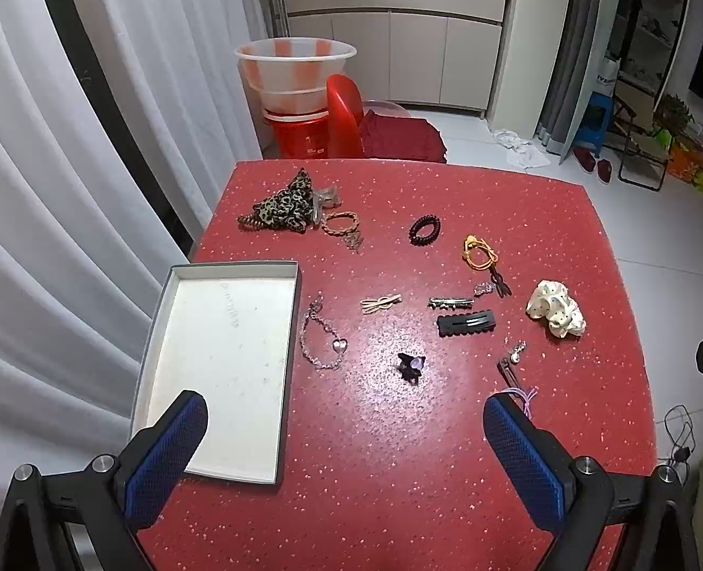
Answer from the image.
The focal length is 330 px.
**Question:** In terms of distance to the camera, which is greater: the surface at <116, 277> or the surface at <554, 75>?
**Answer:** the surface at <554, 75>

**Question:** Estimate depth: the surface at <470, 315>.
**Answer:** approx. 16.8 inches

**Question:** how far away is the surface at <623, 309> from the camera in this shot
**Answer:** approx. 16.7 inches

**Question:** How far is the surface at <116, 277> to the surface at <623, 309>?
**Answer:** approx. 35.9 inches

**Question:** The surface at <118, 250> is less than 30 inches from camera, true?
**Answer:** yes

